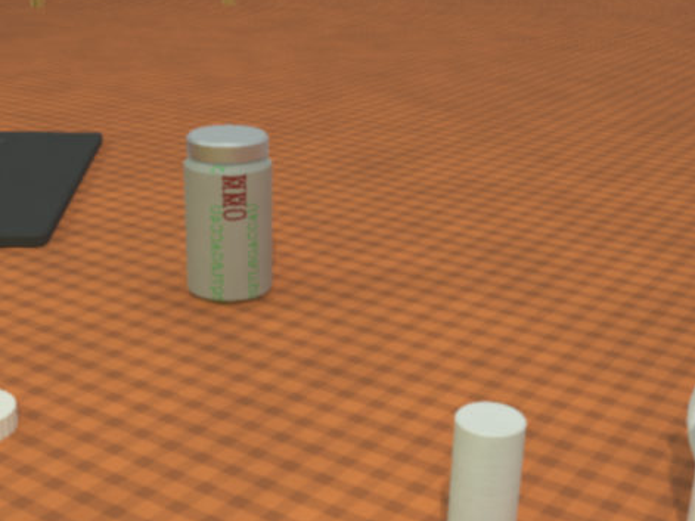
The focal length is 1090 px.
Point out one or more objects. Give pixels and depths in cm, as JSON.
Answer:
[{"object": "cylinder", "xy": [486, 468], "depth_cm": 45.0}, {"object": "jar", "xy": [227, 213], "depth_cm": 73.2}]

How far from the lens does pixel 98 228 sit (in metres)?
0.910

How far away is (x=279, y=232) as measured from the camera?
910 mm

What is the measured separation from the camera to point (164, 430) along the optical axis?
23.37 inches

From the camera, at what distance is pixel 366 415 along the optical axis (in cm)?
61.7

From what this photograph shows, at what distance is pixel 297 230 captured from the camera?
91.5cm

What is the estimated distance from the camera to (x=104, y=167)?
1083mm

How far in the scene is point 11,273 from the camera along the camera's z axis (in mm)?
807
